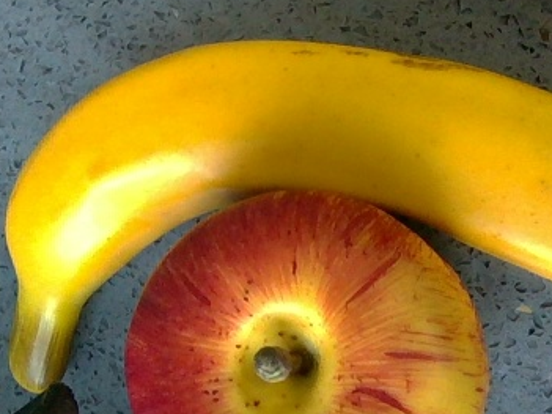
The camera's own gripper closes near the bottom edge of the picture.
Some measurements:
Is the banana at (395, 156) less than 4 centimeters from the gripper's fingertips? no
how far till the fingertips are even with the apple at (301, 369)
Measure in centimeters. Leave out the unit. 1.0
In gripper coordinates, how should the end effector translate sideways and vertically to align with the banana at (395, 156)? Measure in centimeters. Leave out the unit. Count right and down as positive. (1.7, -2.7)
